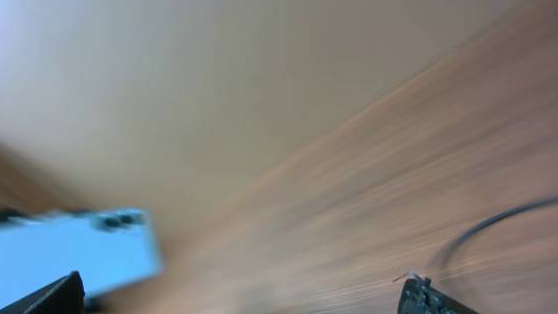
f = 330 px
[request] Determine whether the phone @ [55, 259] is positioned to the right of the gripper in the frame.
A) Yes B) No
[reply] B)
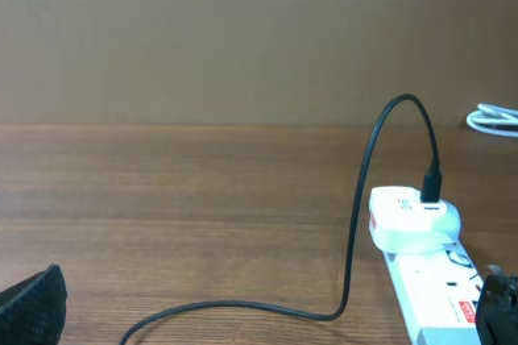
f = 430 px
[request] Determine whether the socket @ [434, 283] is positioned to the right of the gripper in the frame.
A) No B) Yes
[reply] B)
